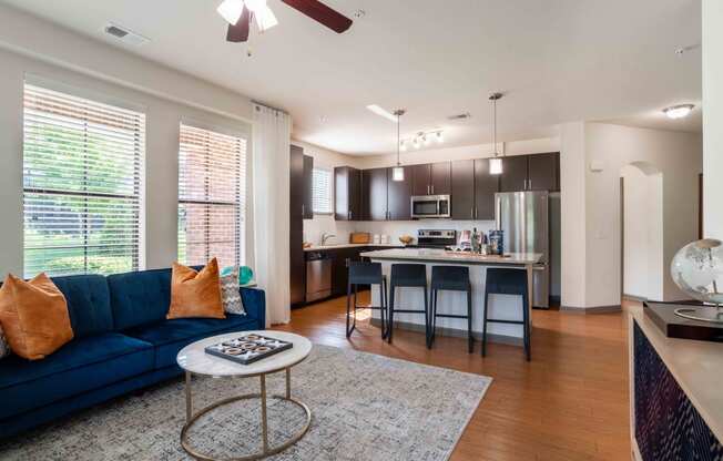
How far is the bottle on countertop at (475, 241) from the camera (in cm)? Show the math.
Opposite edges: (475, 227), (475, 252)
Actual span: about 30.3 cm
Span in the image = 252 - 227 = 25 px
Focal length: about 360 px
Depth = focal length * actual span / span in the image = 360 * 30.3 / 25 = 436.3 cm
